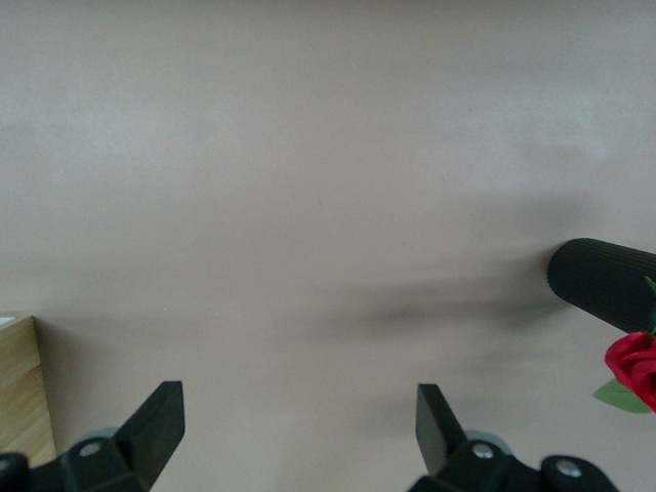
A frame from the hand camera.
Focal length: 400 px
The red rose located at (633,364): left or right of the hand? Right
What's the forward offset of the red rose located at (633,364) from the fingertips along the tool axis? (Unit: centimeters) 9.3 cm
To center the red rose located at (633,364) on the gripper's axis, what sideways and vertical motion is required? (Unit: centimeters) Right 21.4 cm and down 2.9 cm
